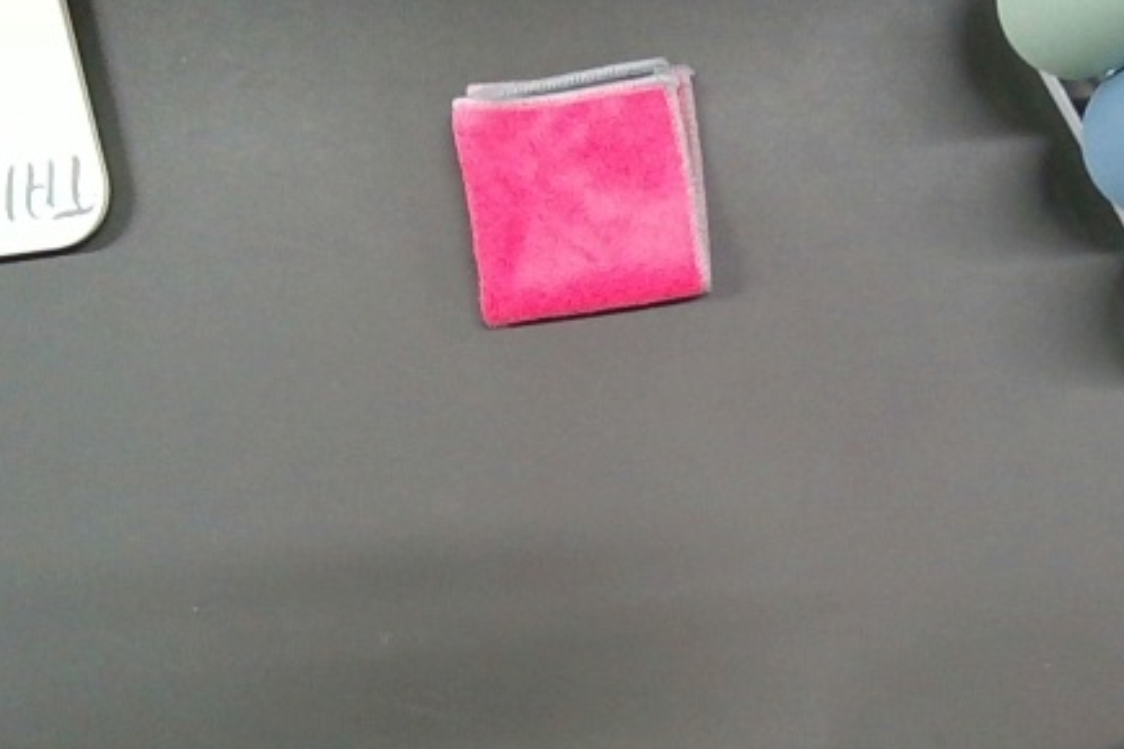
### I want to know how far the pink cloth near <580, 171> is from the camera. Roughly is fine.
Approximately 20 inches

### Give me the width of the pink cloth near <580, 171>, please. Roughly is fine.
Approximately 5 inches

